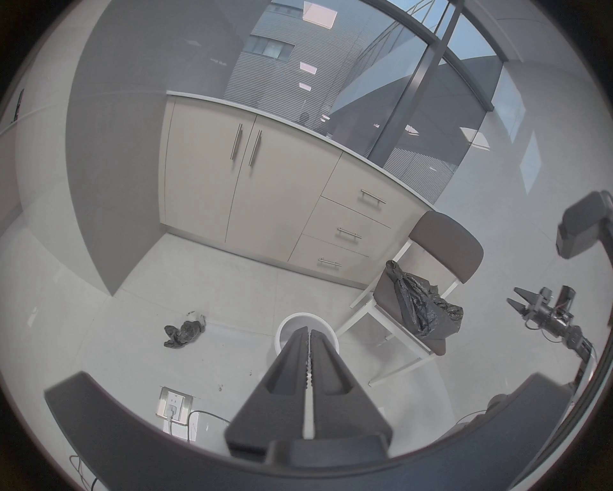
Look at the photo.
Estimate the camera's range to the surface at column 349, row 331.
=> 89.6 centimeters
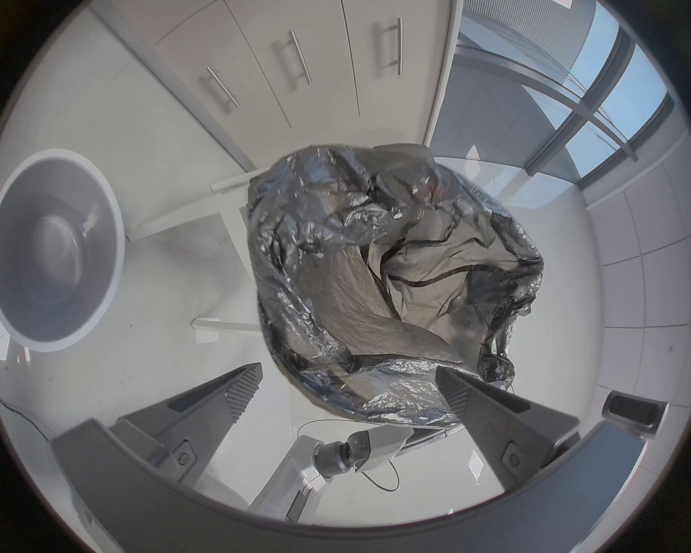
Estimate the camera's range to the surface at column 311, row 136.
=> 53.5 centimeters
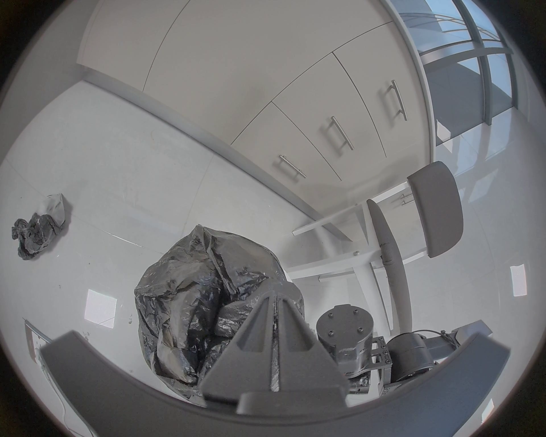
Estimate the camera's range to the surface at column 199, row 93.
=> 32.2 centimeters
